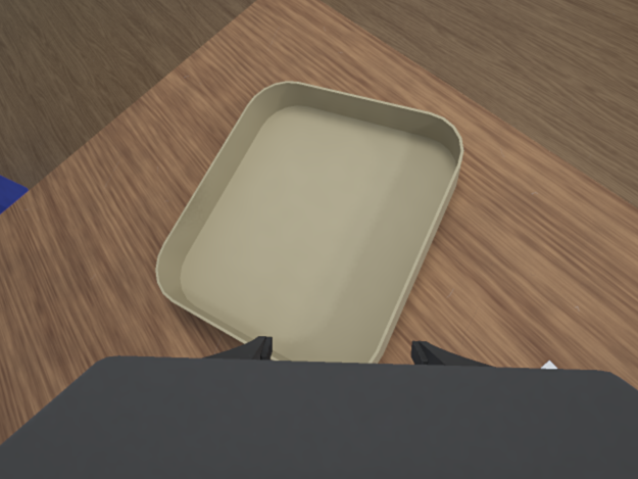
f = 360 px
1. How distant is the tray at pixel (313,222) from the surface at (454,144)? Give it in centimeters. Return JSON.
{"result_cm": 16.3}
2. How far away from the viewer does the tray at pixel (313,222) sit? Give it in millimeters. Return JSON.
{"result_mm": 392}
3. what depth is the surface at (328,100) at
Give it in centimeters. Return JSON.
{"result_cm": 41.6}
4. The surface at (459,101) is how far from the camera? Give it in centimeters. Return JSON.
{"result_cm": 40.0}
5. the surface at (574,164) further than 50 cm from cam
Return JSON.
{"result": true}
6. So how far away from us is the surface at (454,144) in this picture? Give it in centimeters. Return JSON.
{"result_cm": 35.7}
